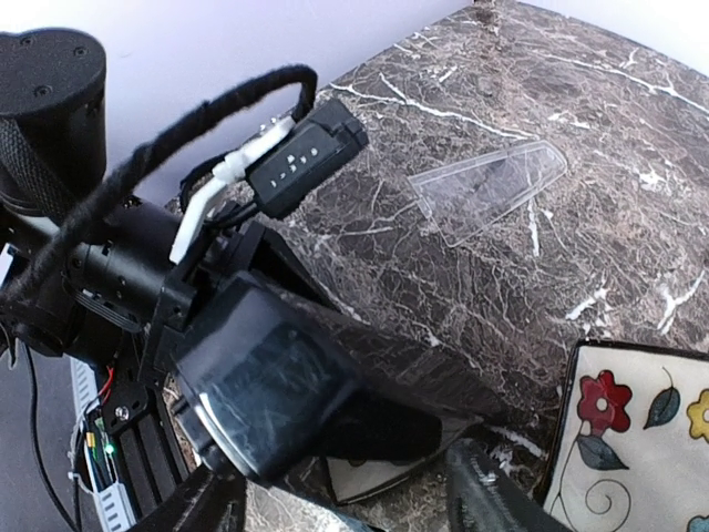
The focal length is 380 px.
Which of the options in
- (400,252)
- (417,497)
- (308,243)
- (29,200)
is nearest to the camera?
(29,200)

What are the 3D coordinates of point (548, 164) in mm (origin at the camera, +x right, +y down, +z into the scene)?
(182, -91, 296)

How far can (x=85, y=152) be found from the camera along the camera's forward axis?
0.114 meters

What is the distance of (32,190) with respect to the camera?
0.106m

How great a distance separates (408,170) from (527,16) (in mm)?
367

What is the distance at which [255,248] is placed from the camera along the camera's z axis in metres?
0.179

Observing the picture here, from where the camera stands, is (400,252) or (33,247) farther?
(400,252)

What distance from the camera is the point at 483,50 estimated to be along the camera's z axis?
416 mm

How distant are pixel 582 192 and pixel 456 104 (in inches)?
6.77

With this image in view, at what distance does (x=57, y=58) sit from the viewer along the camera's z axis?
0.299 feet

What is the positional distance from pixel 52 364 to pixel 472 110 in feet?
1.958

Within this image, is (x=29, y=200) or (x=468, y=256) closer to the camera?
(x=29, y=200)

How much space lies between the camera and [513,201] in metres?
0.290

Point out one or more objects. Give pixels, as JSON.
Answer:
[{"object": "clear plastic cover", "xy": [487, 188]}]

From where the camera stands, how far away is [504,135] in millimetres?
331

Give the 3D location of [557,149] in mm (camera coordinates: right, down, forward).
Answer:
(197, -108, 301)

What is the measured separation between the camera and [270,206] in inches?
5.89

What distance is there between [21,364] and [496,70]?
77.3 centimetres
